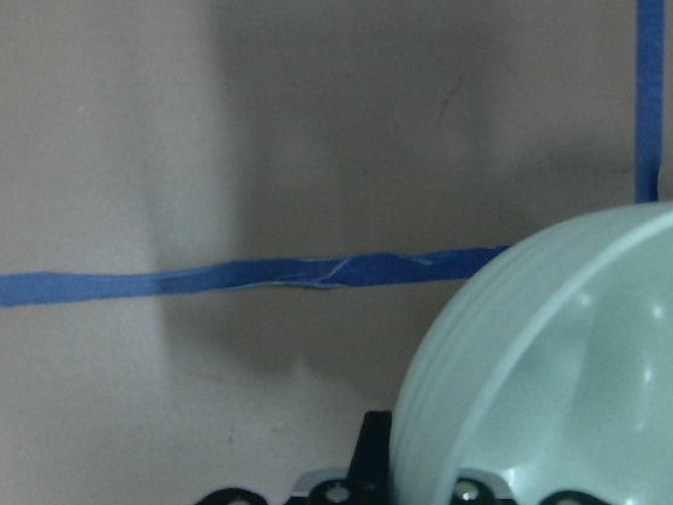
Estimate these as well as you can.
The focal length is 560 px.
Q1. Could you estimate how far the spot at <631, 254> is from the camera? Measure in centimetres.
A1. The spot at <631, 254> sits about 15.4 centimetres away.

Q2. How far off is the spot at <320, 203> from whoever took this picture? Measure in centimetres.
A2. Depth: 17.8 centimetres.

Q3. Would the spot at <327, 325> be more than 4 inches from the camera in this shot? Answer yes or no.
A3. Yes

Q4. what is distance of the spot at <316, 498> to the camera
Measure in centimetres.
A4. 11.1 centimetres.

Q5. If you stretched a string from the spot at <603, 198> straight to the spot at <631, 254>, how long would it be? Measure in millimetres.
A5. Close to 39 millimetres.

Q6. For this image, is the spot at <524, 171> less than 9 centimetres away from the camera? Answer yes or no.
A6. No

